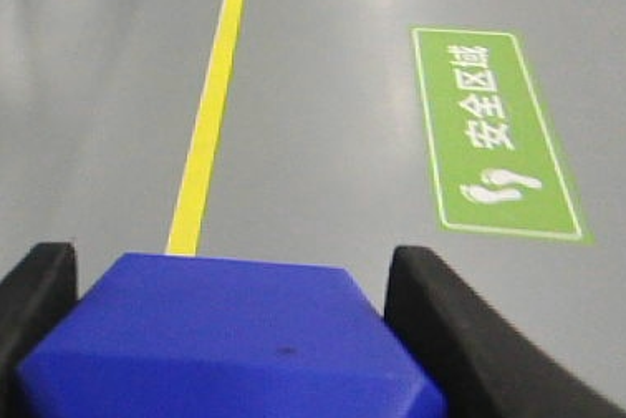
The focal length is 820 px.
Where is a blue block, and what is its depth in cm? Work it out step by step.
Pixel: (206, 392)
Edges: (22, 390), (438, 390)
Apparent span = 438 − 22 = 416 px
True span ≈ 4.6 cm
Depth = focal length × true span / apparent span = 820 × 4.6 / 416 = 9.1 cm
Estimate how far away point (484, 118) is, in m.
1.864
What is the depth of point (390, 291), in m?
0.130
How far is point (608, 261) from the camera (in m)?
1.516
